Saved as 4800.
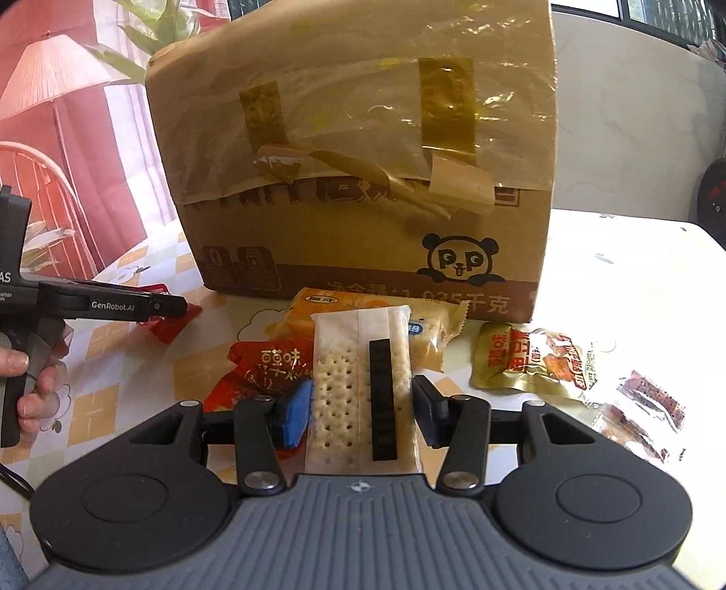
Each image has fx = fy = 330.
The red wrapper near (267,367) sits 19 centimeters from the camera.
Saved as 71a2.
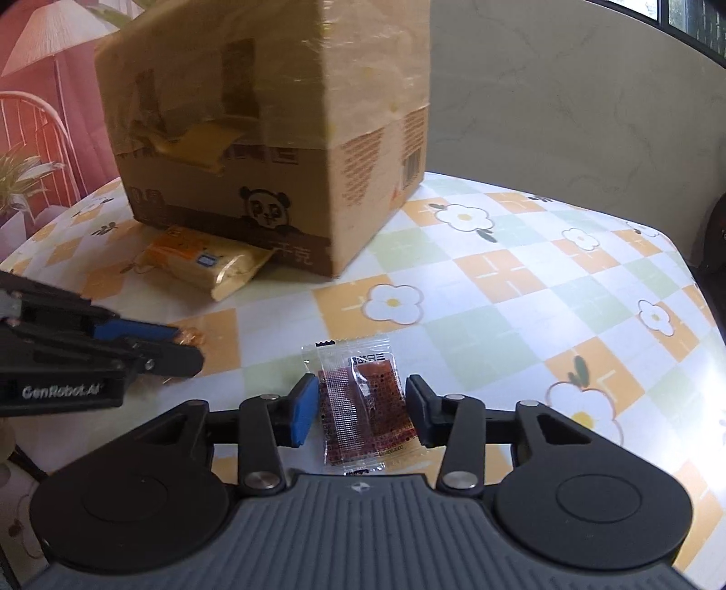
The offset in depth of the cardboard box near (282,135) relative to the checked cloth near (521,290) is -5 centimeters.
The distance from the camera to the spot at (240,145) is 20 centimeters.
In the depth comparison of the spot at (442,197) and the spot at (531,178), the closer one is the spot at (442,197).
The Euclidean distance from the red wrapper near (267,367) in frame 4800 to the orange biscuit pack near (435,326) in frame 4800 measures 10 centimeters.
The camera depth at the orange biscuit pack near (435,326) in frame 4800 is 19 centimeters.
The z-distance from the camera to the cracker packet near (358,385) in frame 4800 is 13 centimeters.
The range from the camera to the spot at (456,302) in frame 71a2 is 22 centimeters.
